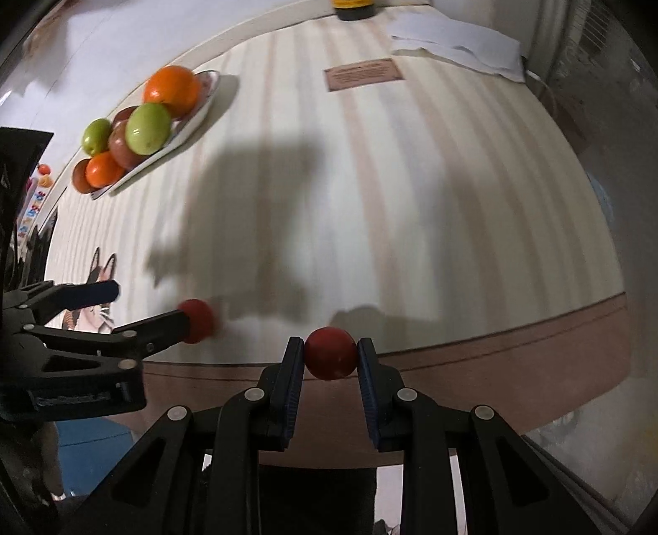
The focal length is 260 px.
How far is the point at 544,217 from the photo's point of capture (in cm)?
13.5

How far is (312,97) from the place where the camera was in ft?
0.689

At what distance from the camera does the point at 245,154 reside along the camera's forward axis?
21.0cm

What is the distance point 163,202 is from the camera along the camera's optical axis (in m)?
0.228

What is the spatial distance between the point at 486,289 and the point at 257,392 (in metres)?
0.137

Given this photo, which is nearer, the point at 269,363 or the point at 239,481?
the point at 239,481

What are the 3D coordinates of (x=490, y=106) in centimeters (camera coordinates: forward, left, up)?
(16.4, -14.2, 14.5)

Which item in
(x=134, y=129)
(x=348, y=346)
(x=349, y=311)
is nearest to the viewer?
(x=348, y=346)

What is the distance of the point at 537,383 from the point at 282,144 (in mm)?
262

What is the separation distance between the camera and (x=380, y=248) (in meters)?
0.159

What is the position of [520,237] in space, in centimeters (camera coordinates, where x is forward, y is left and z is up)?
(13.7, -12.7, 2.1)

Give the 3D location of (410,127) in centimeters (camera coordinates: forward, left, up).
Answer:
(17.6, -6.3, 11.0)

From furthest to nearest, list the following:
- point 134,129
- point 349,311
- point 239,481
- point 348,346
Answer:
point 134,129 > point 349,311 > point 348,346 > point 239,481

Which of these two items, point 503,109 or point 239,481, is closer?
point 239,481

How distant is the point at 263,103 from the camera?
0.226m

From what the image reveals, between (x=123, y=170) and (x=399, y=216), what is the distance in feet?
1.138

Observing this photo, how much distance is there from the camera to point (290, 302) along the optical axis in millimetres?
165

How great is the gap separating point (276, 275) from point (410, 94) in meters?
0.193

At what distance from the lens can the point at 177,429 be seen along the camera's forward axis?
51 millimetres

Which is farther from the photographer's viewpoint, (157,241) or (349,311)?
(157,241)

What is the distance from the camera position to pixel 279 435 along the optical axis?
5.9 centimetres

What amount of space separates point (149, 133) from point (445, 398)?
1.087ft

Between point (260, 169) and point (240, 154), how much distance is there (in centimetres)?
3.5
